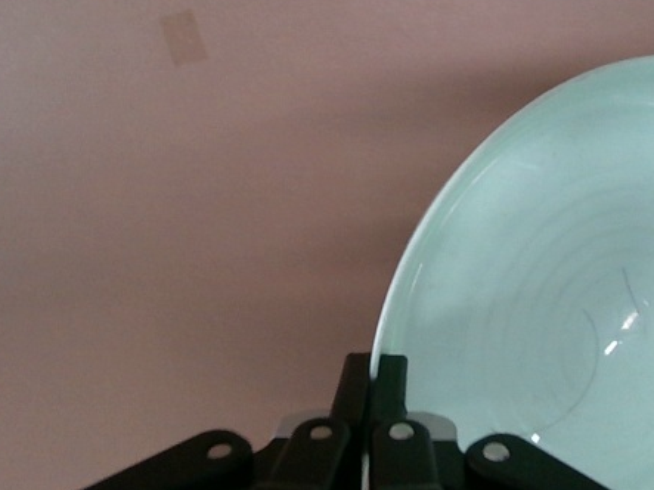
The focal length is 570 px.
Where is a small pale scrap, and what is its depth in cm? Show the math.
Location: (180, 30)
Endpoints: (175, 14), (191, 63)
Size in the image = √((191 - 175)² + (63 - 14)²) = 52 px
Physical size ≈ 2.9 cm
Depth = focal length · physical size / size in the image = 570 · 2.9 / 52 = 31.8 cm
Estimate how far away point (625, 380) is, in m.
0.191
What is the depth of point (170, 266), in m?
0.384
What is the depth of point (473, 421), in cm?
17.2
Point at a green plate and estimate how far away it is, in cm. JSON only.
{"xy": [623, 291], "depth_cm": 18.1}
